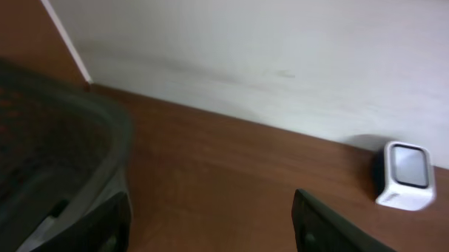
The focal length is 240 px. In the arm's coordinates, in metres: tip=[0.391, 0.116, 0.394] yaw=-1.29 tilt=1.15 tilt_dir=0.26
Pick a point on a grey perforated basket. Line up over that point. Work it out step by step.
Grey perforated basket: pixel (53, 131)
Going straight down, the gripper lands: below the image
Gap right in the image ≈ -0.246 m
Gap up in the image ≈ 0.195 m
Image right, in the arm's axes = (cos(yaw), sin(yaw)) = (cos(-1.29), sin(-1.29)) = (0.277, -0.961)
Image up, in the arm's axes = (-sin(yaw), cos(yaw)) = (0.961, 0.277)
Move = gap right * image right + gap up * image up = -0.246 * (0.277, -0.961) + 0.195 * (0.961, 0.277) = (0.119, 0.290) m
Target = tip + move = (0.391, 0.116) + (0.119, 0.290) = (0.510, 0.406) m
Distance to move = sqrt(0.119^2 + 0.290^2) = 0.313 m
Lined up before moving (within 0.02 m)? 0.313 >= 0.02, so no
